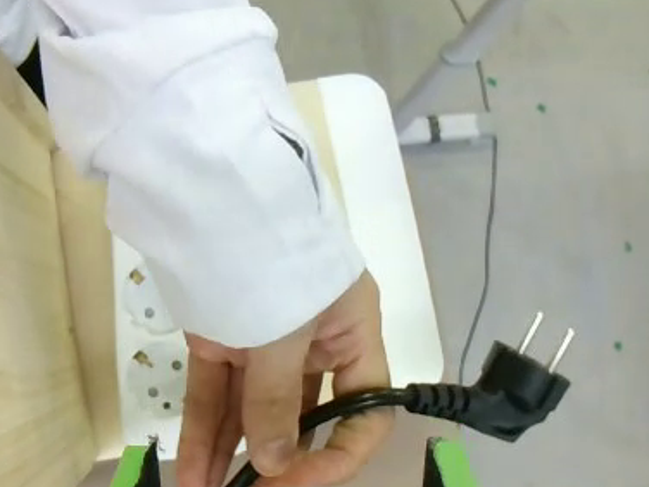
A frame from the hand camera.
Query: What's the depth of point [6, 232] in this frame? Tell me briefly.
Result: I'd estimate 0.24 meters.
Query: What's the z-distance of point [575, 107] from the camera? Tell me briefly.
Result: 1.53 meters.
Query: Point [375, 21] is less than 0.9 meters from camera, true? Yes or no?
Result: No
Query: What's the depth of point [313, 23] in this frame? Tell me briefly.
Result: Maybe 1.42 meters.
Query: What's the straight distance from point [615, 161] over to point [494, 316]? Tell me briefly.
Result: They're about 0.55 meters apart.
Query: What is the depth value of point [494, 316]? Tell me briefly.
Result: Close to 1.39 meters.
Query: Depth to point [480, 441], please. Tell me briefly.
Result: 1.34 meters.
